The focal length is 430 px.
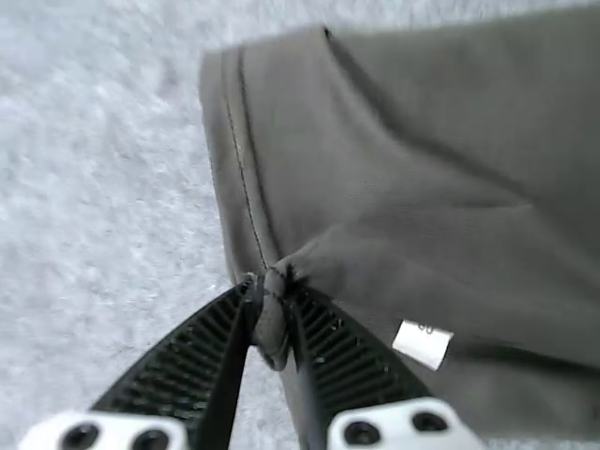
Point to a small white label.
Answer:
[422,342]

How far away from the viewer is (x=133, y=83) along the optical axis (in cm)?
21.1

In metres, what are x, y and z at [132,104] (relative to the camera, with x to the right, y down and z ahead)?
(-0.077, -0.057, 0.211)

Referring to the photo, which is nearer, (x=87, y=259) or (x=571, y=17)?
(x=571, y=17)

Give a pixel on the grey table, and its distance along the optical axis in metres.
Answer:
[85, 187], 0.218 metres

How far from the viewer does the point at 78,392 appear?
0.737 feet

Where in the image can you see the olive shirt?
(422, 187)

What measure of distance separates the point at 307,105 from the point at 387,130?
0.035 metres

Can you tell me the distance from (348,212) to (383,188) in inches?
0.65

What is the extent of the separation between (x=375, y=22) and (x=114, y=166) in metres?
0.140

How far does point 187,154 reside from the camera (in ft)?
0.672

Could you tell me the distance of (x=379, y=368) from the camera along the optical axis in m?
0.089

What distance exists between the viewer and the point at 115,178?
8.43 inches

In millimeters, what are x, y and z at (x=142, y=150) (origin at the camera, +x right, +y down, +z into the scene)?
(-72, -34, 210)

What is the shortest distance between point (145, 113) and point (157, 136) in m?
0.013

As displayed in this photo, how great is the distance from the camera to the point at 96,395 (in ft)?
0.728

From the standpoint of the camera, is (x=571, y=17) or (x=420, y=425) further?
(x=571, y=17)

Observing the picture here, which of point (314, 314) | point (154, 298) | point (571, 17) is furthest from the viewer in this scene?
point (154, 298)

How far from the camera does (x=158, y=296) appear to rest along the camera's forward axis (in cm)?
21.0

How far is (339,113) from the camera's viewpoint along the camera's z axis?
175 millimetres
